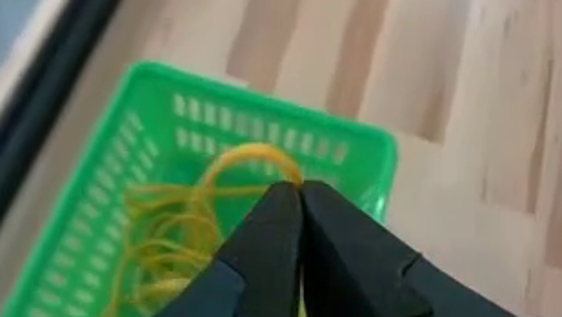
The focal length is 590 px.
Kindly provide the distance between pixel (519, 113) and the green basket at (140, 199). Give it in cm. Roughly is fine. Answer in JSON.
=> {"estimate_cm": 19}
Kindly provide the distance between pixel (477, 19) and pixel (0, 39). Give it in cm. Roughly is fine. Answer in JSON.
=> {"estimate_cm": 127}
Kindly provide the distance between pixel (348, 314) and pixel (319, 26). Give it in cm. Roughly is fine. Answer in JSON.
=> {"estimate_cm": 26}
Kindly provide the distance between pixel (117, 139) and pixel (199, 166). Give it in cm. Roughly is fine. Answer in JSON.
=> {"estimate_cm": 5}
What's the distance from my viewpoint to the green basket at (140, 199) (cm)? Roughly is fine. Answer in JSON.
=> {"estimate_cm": 26}
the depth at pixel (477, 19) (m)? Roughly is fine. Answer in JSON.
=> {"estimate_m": 0.32}
